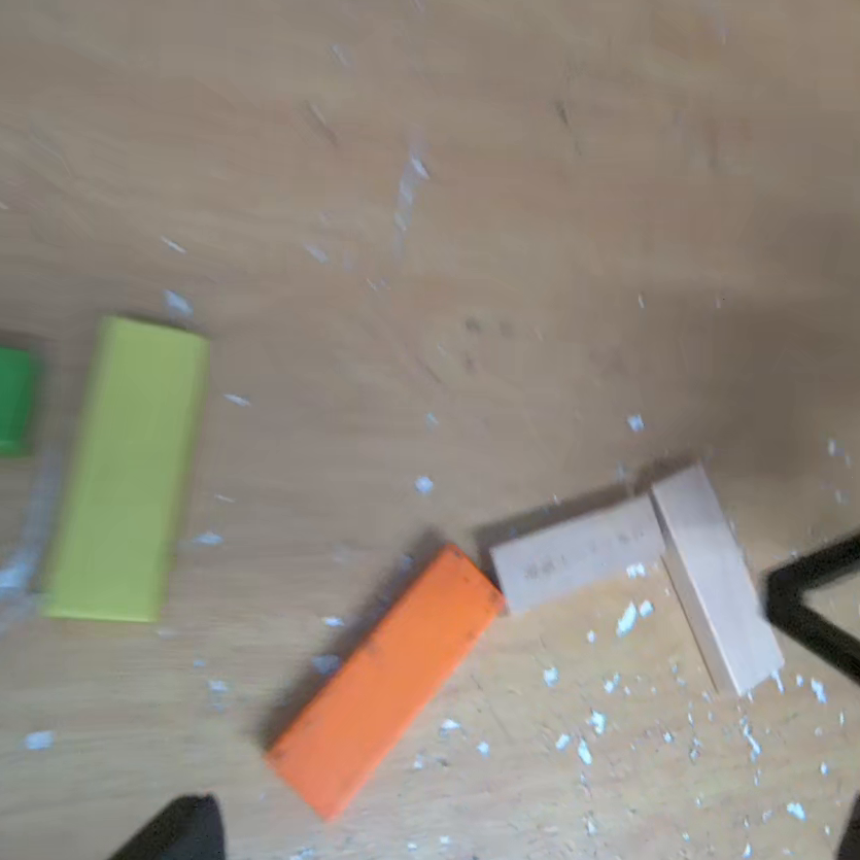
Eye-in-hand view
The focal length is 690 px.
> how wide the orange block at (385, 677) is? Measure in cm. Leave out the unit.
2.9
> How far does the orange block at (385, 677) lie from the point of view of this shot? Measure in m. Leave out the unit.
0.237
